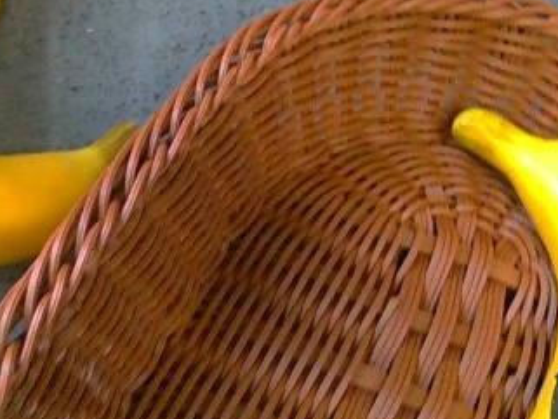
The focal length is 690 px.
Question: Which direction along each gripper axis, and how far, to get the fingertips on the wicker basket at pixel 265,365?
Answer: 11 mm to the right; 87 mm down; 104 mm forward

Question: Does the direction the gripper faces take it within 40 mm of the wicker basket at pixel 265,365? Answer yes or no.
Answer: No

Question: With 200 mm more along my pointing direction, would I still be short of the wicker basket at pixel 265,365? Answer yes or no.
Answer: No

